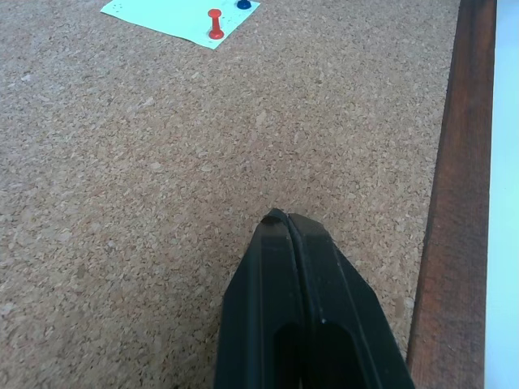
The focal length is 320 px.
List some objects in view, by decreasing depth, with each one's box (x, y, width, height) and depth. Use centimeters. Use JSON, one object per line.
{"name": "light green paper", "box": [101, 0, 159, 49], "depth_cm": 17.0}
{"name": "red push pin", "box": [208, 9, 17, 31], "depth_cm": 16.3}

